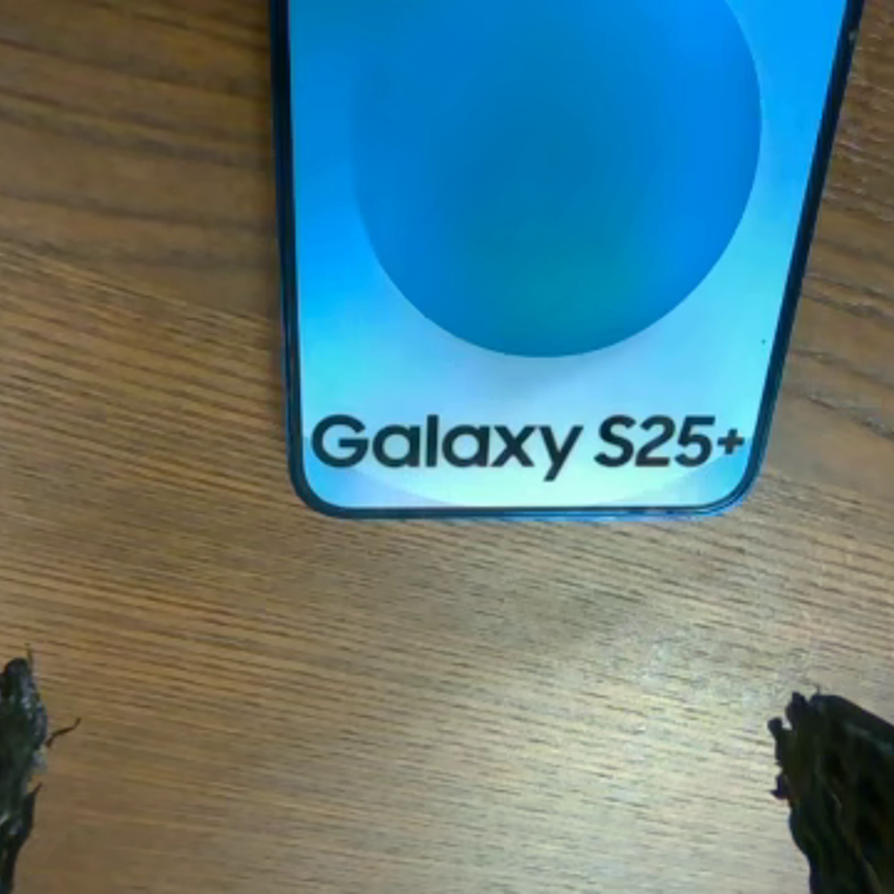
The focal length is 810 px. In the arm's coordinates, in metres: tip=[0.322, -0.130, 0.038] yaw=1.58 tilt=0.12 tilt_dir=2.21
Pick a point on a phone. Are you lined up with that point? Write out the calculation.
Phone: pixel (555, 152)
Going straight down, the gripper lands at: (394, 535)
Error right in the image ≈ 0.022 m
Error up in the image ≈ 0.063 m
Image right, in the arm's axes = (cos(yaw), sin(yaw)) = (cos(1.58), sin(1.58)) = (-0.009, 1.000)
Image up, in the arm's axes = (-sin(yaw), cos(yaw)) = (-1.000, -0.009)
Move = error right * image right + error up * image up = 0.022 * (-0.009, 1.000) + 0.063 * (-1.000, -0.009) = (-0.063, 0.021) m
Goal = tip + move = (0.322, -0.130) + (-0.063, 0.021) = (0.259, -0.109) m
Distance to move = sqrt((-0.063)^2 + 0.021^2) = 0.066 m
Lined up (within 0.02 m)? 0.066 >= 0.02, so no
